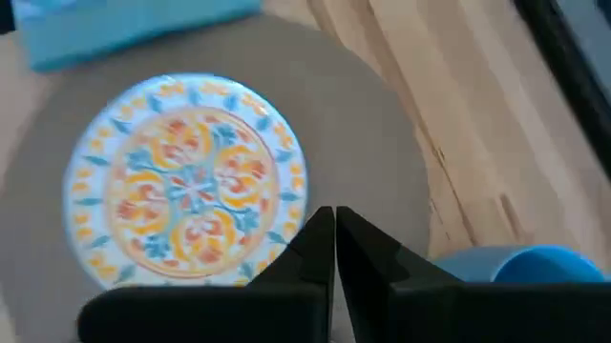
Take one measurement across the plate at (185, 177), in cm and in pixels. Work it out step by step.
True size ≈ 20.6 cm
Opposite edges: (63, 183), (307, 176)
Size in the image = √((307 - 63)² + (183 - 176)²) = 244 px
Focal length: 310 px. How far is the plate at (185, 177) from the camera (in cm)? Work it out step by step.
Depth = focal length · true size / size in the image = 310 · 20.6 / 244 = 26.2 cm
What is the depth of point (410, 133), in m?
0.291
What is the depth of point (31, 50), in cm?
28.7
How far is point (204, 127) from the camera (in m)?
0.278
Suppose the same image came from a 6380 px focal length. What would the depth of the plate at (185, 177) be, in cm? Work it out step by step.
Depth = focal length · true size / size in the image = 6380 · 20.6 / 244 = 538.6 cm
